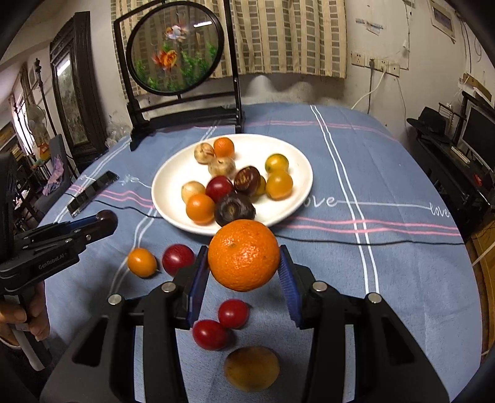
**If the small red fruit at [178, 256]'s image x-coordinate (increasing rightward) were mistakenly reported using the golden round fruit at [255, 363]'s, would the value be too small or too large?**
too large

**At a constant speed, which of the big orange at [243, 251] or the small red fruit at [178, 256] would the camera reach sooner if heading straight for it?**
the big orange

